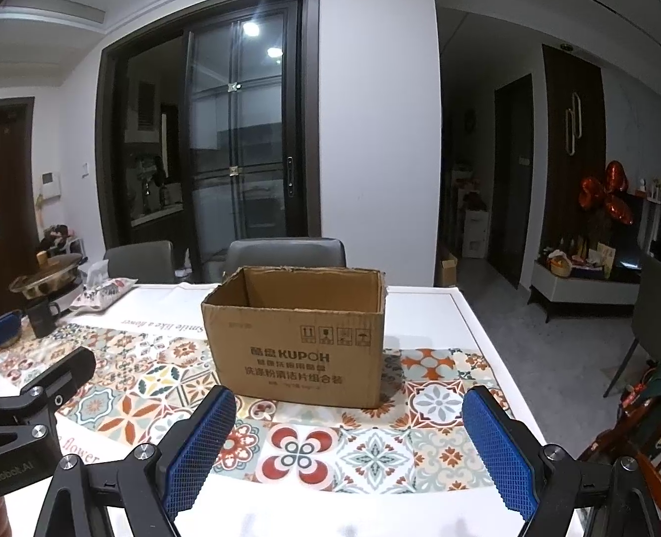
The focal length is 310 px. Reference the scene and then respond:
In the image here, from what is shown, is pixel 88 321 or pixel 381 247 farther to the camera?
pixel 381 247

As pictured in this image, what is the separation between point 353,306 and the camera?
19.21 inches

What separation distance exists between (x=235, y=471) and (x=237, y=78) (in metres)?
1.812

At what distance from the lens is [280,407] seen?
1.289ft

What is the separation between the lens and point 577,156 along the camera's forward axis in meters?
1.762

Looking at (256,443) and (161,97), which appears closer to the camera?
(256,443)

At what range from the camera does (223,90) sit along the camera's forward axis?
1.475 m

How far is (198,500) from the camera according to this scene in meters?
0.239

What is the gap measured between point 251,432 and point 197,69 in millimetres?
1928

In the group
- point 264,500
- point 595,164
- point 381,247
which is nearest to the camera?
point 264,500

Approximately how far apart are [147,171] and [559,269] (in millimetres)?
3907

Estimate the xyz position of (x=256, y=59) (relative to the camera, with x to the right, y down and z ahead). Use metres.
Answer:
(-0.432, -1.187, 1.398)

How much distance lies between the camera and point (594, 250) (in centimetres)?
187.3

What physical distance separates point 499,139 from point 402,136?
2269mm

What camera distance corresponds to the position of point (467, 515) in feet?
0.691

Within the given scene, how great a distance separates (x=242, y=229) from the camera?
174.2 centimetres

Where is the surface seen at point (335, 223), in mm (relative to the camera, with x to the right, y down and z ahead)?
(27, -228, 1549)
